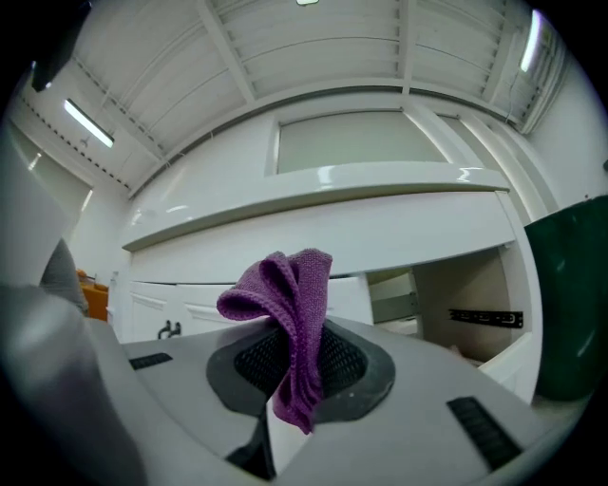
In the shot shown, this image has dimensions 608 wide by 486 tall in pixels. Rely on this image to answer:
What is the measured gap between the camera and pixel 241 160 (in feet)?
3.654

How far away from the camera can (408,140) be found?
1.039m

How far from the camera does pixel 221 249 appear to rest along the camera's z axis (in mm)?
199

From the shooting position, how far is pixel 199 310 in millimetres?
174

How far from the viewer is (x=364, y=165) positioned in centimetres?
17.9

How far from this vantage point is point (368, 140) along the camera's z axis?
3.648 ft

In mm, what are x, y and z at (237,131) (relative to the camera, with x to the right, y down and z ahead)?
(-842, -1399, 1423)

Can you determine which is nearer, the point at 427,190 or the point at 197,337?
the point at 197,337

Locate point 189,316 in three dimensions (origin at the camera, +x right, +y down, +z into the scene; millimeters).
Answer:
(-184, 116, 176)

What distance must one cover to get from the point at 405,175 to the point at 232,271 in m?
0.272

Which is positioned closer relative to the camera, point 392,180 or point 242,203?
point 392,180

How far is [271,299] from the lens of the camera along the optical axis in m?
0.080

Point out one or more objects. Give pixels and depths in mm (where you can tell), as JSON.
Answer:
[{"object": "dark rail", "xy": [484, 319]}, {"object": "cloth", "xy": [291, 323], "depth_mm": 77}]

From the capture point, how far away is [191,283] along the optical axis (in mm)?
194

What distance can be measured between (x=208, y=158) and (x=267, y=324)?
77.24 inches

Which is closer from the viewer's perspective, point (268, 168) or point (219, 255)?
point (219, 255)

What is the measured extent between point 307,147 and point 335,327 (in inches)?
59.08

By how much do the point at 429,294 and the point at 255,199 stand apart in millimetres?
612
